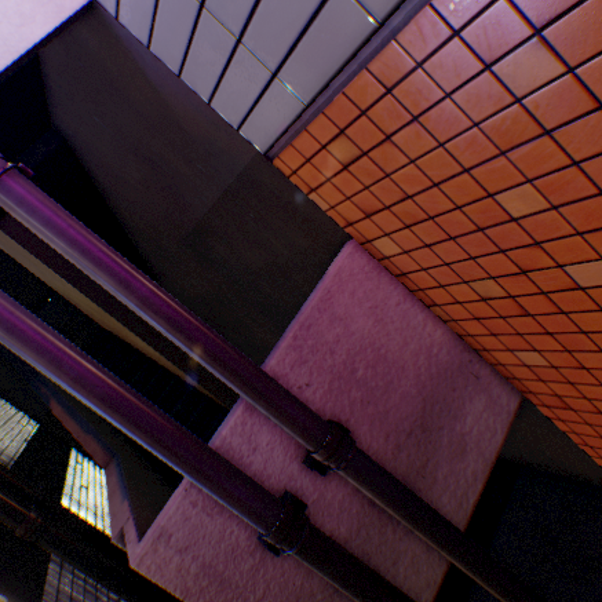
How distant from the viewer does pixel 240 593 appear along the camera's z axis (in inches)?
114

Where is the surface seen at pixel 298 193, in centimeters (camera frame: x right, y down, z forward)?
(-4, -84, 340)

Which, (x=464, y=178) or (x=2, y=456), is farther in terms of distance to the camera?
(x=2, y=456)

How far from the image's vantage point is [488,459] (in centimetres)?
388

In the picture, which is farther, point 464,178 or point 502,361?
point 502,361

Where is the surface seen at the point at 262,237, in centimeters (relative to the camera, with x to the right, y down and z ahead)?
(-41, -65, 441)

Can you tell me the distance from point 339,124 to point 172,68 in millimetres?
1339

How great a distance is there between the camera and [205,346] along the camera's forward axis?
2.48m

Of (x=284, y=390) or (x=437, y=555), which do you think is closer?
(x=284, y=390)

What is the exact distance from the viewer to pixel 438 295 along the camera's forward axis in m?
3.53

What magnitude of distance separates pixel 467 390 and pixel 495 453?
1.87 feet

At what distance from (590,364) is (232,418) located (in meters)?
2.43

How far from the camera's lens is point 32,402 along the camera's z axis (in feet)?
26.9

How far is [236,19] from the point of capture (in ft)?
7.61

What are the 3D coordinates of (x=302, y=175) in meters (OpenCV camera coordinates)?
(-0.01, -0.92, 3.19)

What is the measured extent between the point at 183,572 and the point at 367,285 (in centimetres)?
231

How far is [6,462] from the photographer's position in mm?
5366

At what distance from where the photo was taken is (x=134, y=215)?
6234 millimetres

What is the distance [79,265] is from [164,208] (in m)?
3.21

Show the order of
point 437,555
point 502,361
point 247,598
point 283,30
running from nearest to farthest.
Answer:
point 283,30
point 247,598
point 437,555
point 502,361

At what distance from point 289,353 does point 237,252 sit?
226 centimetres

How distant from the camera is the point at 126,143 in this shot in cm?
438

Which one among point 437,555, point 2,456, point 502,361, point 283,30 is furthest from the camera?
point 2,456
